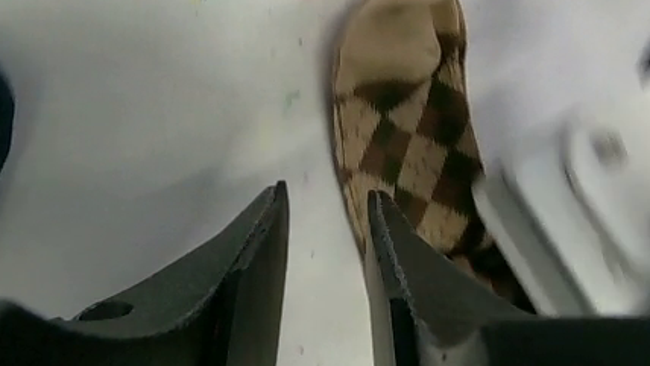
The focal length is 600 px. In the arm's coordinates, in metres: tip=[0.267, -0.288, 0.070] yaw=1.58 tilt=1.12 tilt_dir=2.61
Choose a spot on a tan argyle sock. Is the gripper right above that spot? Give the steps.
Tan argyle sock: at (401, 119)
Spot straight below the gripper: (200, 184)
Offset right in the image ≈ 0.087 m
Offset up in the image ≈ 0.022 m
Image right, in the arm's axes = (cos(yaw), sin(yaw)) = (cos(1.58), sin(1.58)) = (-0.009, 1.000)
Image up, in the arm's axes = (-sin(yaw), cos(yaw)) = (-1.000, -0.009)
Move = offset right × image right + offset up × image up = 0.087 × (-0.009, 1.000) + 0.022 × (-1.000, -0.009) = (-0.023, 0.087) m
New position = tip + move = (0.267, -0.288) + (-0.023, 0.087) = (0.244, -0.201) m
Length of the move = √((-0.023)² + 0.087²) = 0.090 m
Lined up (within 0.02 m)? 0.090 ≥ 0.02, so no
